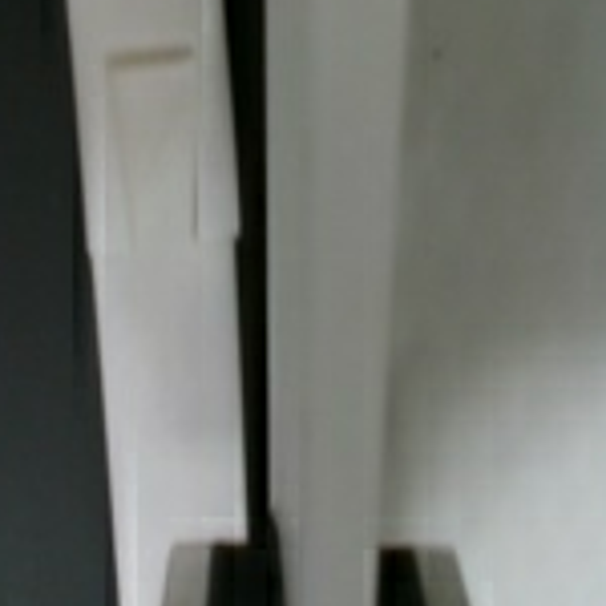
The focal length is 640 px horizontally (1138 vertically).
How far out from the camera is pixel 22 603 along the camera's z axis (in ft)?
0.427

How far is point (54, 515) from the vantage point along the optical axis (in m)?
0.127

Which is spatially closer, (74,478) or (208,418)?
(208,418)

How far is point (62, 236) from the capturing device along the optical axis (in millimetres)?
117

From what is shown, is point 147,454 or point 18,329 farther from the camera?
point 18,329

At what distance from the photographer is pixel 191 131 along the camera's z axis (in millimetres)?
90

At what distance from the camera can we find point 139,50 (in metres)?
0.087

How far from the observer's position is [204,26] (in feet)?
0.286

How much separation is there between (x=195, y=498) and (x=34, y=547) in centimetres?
4.8

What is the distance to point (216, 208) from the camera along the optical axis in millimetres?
92

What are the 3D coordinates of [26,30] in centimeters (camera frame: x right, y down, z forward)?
(-4.9, -2.7, 10.9)

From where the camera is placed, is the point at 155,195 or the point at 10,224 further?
the point at 10,224

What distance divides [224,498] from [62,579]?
1.93 inches

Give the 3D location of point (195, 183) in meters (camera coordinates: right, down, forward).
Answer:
(-0.015, -0.010, 0.091)

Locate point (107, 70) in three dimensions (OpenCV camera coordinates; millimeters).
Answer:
(-27, -18, 87)

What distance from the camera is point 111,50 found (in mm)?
86

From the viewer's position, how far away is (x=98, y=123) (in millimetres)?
88
